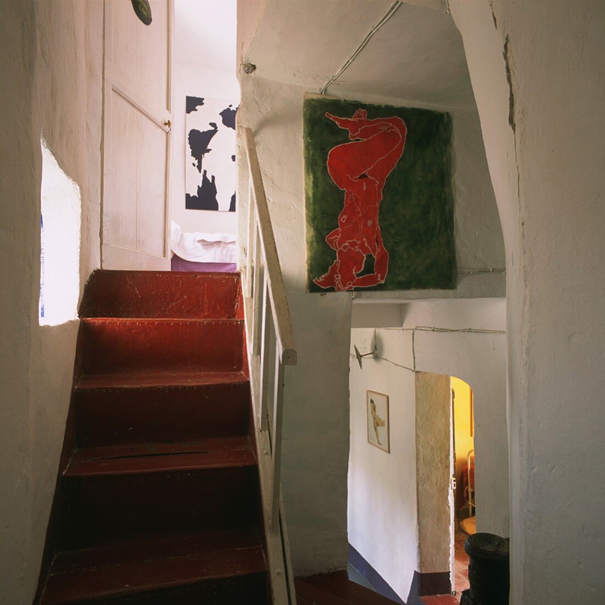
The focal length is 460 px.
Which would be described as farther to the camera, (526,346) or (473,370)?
(473,370)

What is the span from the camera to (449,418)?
4.08m

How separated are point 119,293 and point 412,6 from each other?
1777 mm

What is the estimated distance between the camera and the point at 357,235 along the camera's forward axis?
2480mm

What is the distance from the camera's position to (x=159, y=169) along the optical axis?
321 cm

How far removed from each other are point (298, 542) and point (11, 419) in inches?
66.7

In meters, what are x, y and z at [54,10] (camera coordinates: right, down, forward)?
(-0.82, -0.96, 1.53)

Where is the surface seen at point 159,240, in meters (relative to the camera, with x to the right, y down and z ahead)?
(-1.00, -0.43, 3.24)

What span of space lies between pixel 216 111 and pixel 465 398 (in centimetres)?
463

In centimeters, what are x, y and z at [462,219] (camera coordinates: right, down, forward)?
(91, -47, 264)

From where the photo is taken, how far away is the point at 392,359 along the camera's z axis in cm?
437

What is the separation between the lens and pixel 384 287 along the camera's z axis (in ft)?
8.29

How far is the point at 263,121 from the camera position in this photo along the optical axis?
2.40 meters

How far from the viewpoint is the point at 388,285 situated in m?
2.53

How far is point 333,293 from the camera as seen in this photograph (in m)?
2.45

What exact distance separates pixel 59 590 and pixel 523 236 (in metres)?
1.58

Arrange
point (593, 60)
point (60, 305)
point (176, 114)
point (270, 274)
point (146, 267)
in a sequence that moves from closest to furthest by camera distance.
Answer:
point (593, 60)
point (270, 274)
point (60, 305)
point (146, 267)
point (176, 114)

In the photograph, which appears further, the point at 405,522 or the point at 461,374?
the point at 405,522

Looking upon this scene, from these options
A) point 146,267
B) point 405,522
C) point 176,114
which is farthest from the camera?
point 176,114

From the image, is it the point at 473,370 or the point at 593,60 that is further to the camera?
the point at 473,370

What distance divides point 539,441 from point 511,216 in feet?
1.91

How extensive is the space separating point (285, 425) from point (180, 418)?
69 centimetres

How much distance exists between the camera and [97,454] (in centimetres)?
167
